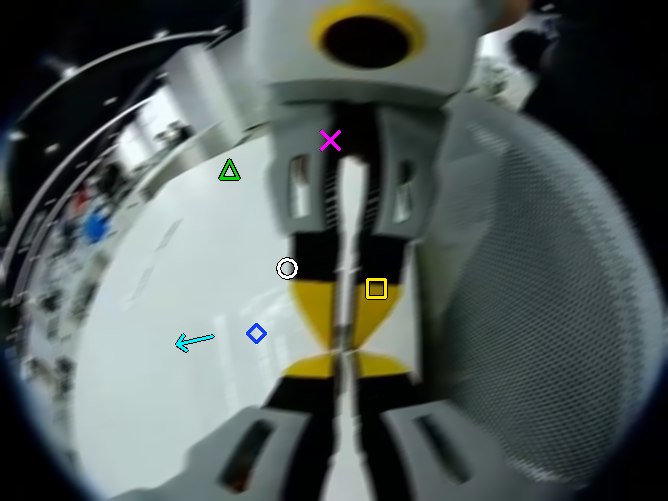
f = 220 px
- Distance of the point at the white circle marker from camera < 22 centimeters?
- No.
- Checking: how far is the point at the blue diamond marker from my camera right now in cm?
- 22.7 centimeters.
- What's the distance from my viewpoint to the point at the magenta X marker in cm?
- 8.7 centimeters.
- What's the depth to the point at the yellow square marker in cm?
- 10.5 centimeters.
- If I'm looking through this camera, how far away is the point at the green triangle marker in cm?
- 61.7 centimeters.
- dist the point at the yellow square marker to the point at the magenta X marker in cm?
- 7.2 centimeters.
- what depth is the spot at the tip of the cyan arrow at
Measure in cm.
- 24.0 centimeters.
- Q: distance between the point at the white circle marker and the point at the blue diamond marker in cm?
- 9.2 centimeters.
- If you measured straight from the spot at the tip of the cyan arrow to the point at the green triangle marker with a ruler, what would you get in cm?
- 56.5 centimeters.
